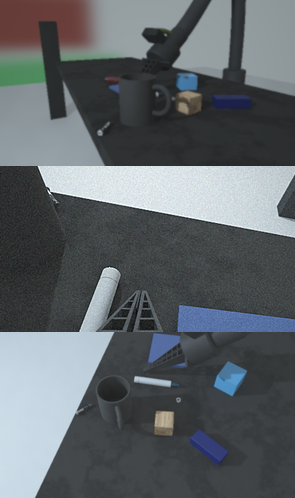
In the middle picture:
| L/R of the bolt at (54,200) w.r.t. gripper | left |
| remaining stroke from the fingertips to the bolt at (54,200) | 4 inches |
